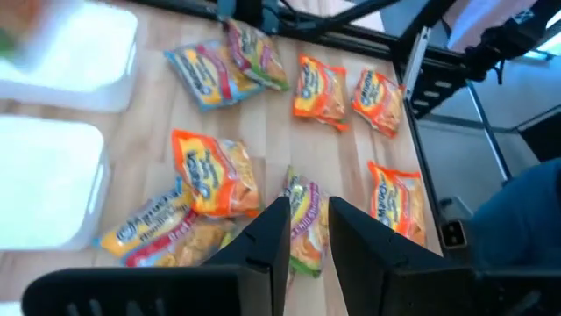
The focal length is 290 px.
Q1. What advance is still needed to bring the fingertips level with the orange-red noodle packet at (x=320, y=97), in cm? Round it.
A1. Approx. 43 centimeters.

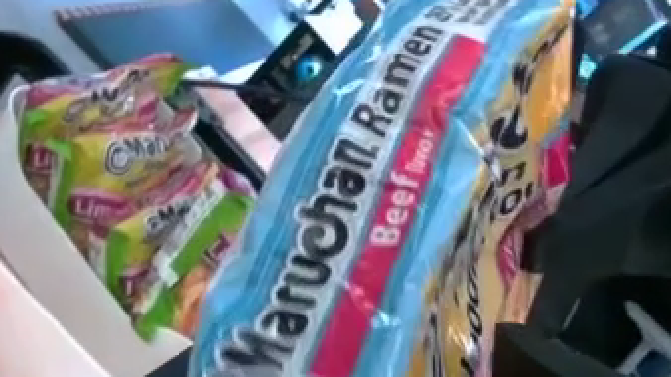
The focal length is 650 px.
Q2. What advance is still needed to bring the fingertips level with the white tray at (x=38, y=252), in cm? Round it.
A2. Approx. 25 centimeters.

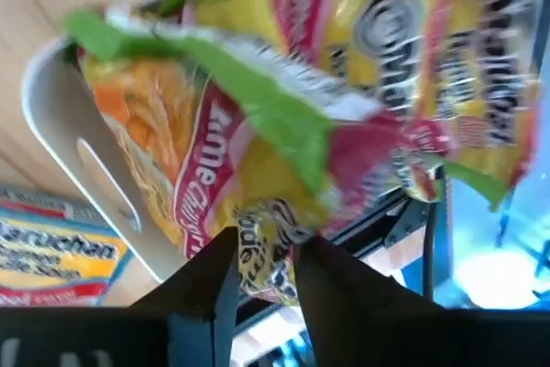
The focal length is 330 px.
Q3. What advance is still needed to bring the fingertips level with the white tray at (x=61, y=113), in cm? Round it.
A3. Approx. 3 centimeters.

